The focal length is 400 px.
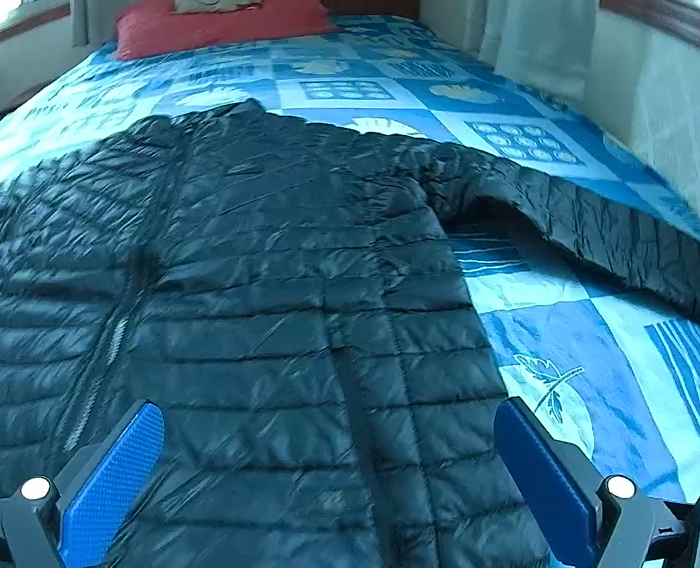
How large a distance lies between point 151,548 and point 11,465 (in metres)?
0.114

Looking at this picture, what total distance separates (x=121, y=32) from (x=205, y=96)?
0.994 metres

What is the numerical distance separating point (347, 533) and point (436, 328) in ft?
0.493

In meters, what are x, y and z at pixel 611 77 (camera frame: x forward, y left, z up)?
(0.594, -0.526, 0.412)

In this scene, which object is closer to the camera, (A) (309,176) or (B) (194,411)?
(B) (194,411)

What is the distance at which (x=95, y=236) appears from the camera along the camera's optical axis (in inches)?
13.00

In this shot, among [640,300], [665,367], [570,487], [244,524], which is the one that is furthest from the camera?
[640,300]

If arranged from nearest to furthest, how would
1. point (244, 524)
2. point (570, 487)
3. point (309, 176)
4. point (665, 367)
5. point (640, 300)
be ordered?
point (570, 487)
point (244, 524)
point (665, 367)
point (640, 300)
point (309, 176)

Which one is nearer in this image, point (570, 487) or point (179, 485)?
point (570, 487)

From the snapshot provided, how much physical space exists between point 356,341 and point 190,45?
132.5 centimetres

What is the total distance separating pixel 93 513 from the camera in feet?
0.207

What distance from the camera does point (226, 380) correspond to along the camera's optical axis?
0.234 m

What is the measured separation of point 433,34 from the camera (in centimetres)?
138.2

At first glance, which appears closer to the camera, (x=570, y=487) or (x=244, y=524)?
(x=570, y=487)

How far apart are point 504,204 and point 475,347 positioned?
14.2cm

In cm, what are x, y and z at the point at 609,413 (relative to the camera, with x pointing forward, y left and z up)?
(23.3, -18.8, -9.1)

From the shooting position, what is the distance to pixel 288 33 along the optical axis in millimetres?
1187

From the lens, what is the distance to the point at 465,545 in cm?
17.1

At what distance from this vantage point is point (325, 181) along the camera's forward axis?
41.4cm

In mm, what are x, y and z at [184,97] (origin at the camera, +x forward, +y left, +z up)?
(680, 320, 370)

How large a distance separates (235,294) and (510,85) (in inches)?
33.04

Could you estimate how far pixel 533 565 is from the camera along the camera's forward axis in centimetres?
15.6

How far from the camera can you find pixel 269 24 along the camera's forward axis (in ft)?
3.868
